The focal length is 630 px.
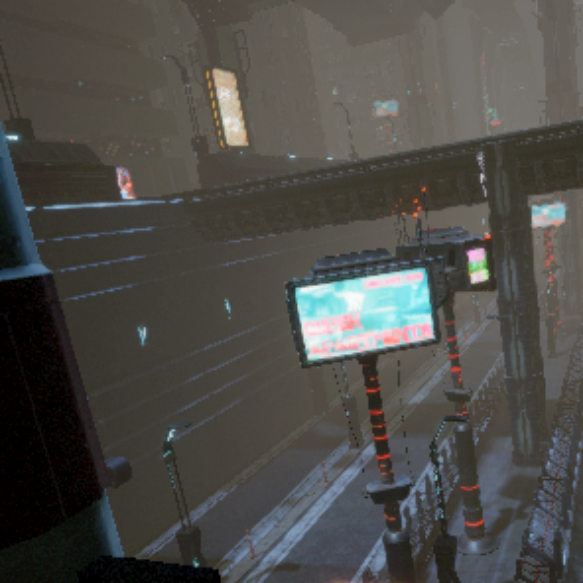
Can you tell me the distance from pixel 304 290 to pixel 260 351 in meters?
20.0

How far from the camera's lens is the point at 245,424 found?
29281 millimetres

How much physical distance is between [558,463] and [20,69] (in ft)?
105

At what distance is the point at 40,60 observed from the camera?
1438 inches

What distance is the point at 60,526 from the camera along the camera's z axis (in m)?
2.99

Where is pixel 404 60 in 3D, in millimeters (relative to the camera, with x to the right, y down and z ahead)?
(12941, -24824, 72340)

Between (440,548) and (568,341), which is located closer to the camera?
(440,548)

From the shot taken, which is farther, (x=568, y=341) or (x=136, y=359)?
(x=568, y=341)

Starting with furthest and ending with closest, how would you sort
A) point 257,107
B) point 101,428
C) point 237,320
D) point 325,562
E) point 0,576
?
point 257,107 → point 237,320 → point 101,428 → point 325,562 → point 0,576

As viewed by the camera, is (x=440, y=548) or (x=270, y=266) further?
(x=270, y=266)

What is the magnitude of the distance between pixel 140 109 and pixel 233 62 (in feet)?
25.7

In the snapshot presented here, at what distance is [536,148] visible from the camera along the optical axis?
20.4 meters

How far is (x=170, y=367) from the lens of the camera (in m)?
25.1

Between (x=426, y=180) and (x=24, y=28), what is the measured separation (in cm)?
2390

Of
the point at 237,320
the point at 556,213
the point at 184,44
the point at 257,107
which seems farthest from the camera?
the point at 257,107

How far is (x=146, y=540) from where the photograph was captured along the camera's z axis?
23.0 m

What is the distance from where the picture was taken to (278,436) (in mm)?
31680

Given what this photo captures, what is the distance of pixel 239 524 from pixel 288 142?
40.8 metres

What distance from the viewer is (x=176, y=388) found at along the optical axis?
82.8 feet

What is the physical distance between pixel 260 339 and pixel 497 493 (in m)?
14.0

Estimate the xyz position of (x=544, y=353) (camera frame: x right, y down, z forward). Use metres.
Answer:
(16.49, 4.05, 38.83)

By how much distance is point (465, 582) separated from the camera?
16180 mm

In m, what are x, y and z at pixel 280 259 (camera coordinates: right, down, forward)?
(-0.35, -1.46, 33.54)
